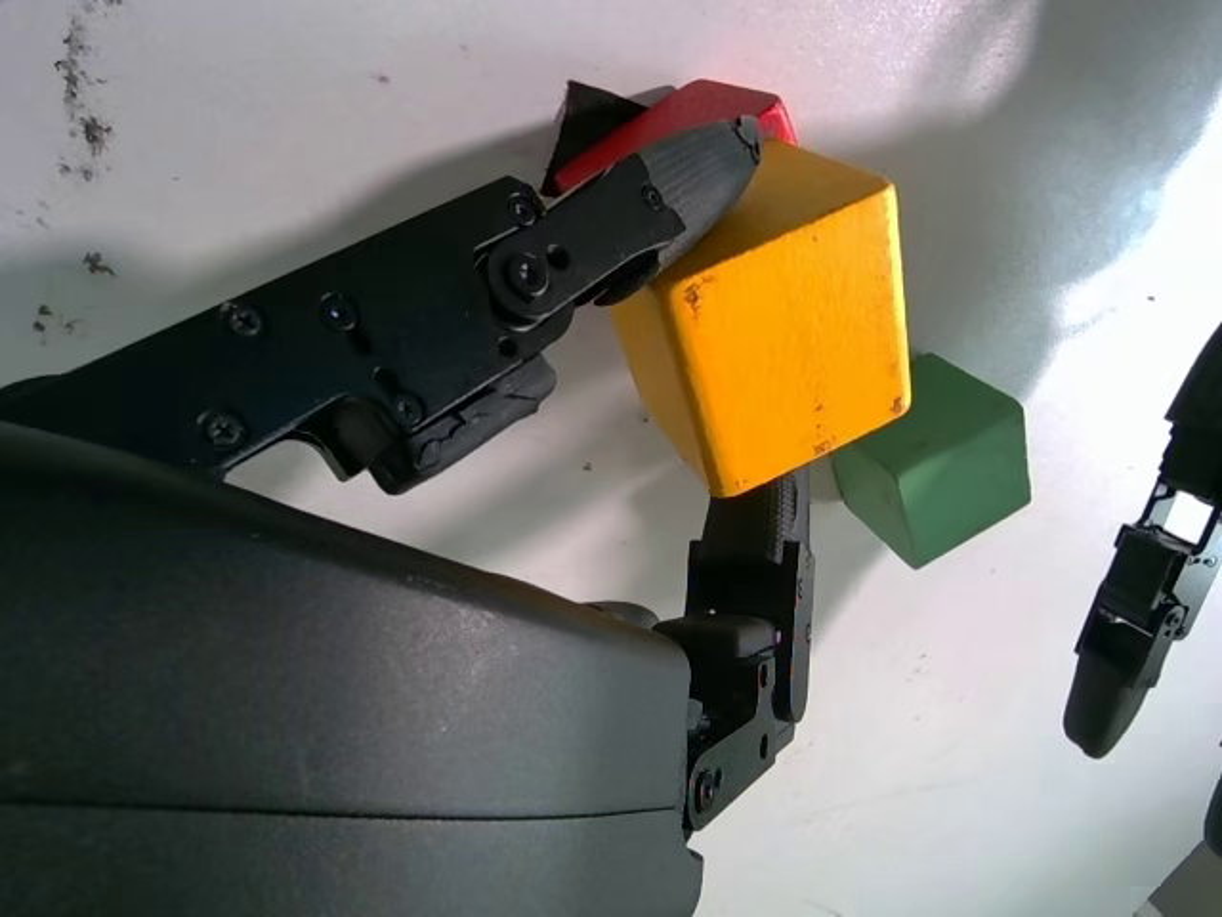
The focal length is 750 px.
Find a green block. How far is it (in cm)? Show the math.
Location: (938, 474)
Edge pixels: (882, 540), (999, 391)
Size in pixels = √((999 - 882)² + (540 - 391)²) = 189 px
True size ≈ 6.2 cm
Distance = focal length × true size / size in pixels = 750 × 6.2 / 189 = 24.6 cm
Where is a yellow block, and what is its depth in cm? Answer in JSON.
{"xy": [783, 316], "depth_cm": 12.5}
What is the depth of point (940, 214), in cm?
24.1
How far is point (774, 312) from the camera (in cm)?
12.4
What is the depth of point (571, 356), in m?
0.226
